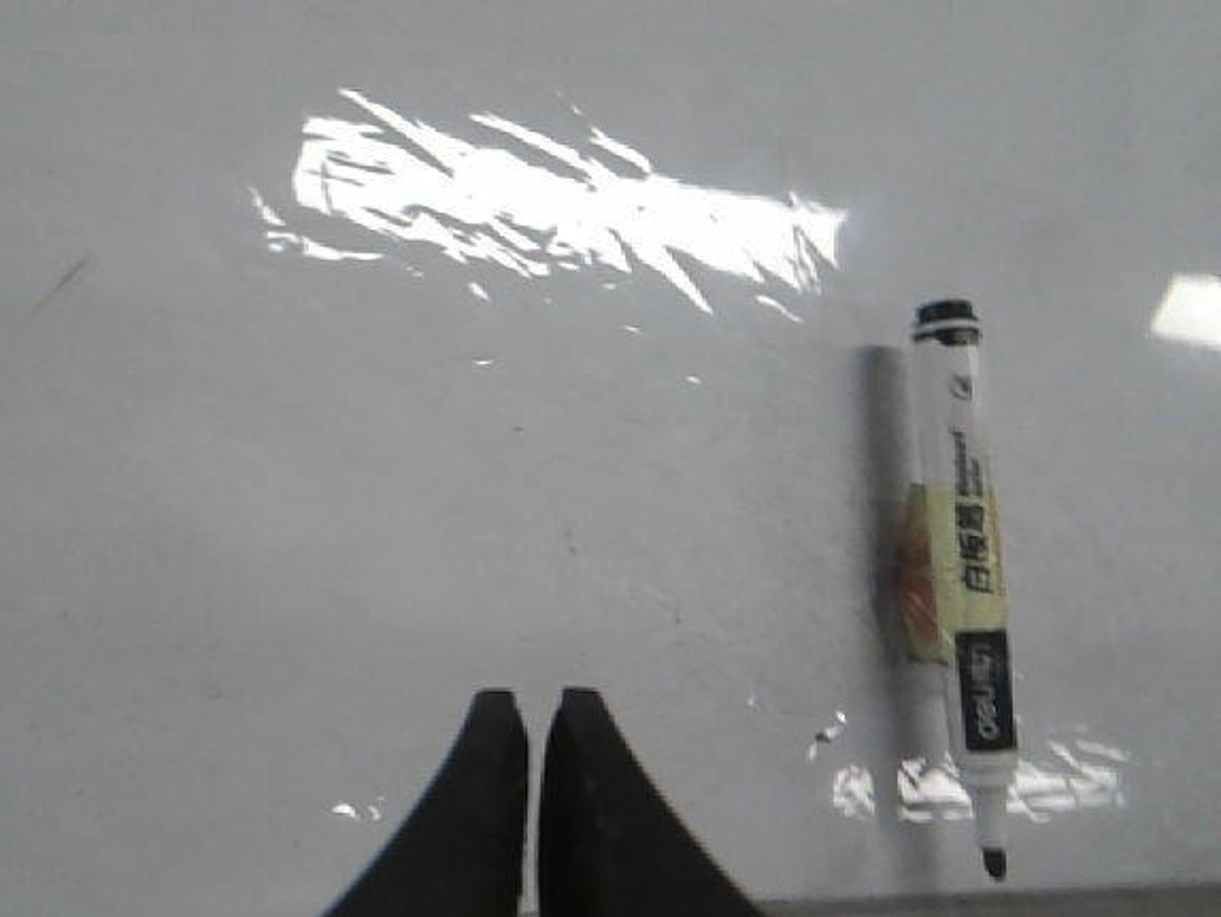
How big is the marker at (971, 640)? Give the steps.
Physical span ~ 13.7 cm
Edge pixels: (941, 301), (992, 875)
Span in the image = sqrt((992 - 941)**2 + (875 - 301)**2) = 576 px
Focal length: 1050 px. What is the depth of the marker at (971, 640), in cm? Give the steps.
Depth = focal length * physical span / span in the image = 1050 * 13.7 / 576 = 25.0 cm
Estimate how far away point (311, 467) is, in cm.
23.3
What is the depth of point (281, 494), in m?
0.230
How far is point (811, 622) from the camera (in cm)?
26.1
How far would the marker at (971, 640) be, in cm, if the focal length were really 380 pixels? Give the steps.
Depth = focal length * physical span / span in the image = 380 * 13.7 / 576 = 9.0 cm
